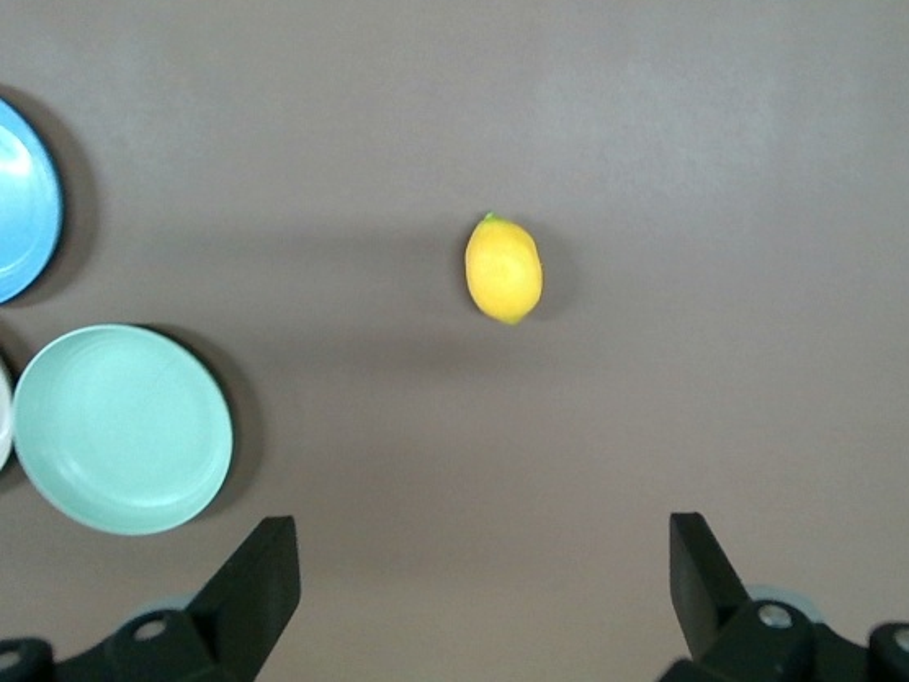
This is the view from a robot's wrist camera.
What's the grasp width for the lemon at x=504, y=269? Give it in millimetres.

62

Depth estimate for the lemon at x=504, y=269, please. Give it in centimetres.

49.1

